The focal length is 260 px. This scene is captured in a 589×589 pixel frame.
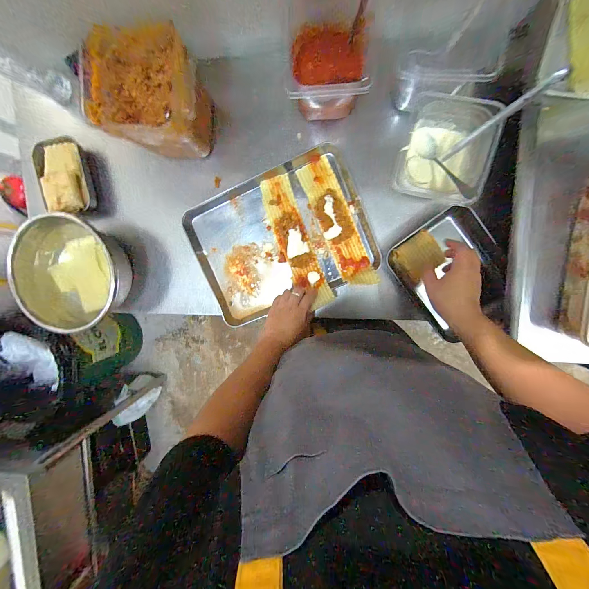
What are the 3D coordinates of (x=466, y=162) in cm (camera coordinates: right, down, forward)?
(33.3, -25.7, 50.0)

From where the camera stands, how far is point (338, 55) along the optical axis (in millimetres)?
495

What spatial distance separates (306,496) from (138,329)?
59.36 inches

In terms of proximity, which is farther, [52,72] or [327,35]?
[52,72]

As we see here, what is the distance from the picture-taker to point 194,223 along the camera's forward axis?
62.0 centimetres

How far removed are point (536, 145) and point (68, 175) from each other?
959mm

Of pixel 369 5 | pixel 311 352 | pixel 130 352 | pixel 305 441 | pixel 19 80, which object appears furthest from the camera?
pixel 130 352

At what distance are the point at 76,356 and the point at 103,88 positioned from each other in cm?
107.5

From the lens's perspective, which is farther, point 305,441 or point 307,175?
point 307,175

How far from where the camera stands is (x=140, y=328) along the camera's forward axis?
1.435 metres

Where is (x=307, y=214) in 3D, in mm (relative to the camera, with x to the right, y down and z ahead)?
(30, -186, 600)

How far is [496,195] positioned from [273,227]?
0.456m

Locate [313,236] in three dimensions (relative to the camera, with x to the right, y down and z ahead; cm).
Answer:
(4.6, -13.6, 60.5)

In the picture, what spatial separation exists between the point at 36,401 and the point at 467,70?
1904 millimetres

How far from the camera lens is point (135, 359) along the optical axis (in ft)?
4.684

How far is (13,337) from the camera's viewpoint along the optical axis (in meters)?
0.995

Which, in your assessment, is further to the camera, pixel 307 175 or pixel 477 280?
pixel 307 175

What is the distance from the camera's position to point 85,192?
2.028 feet

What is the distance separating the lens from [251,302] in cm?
64.7

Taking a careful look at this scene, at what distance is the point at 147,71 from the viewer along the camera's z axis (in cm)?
49.3

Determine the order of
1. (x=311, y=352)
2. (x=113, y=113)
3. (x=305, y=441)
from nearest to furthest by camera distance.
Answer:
(x=305, y=441)
(x=311, y=352)
(x=113, y=113)

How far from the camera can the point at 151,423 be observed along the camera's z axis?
1499 mm

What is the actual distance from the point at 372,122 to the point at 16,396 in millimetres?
1734
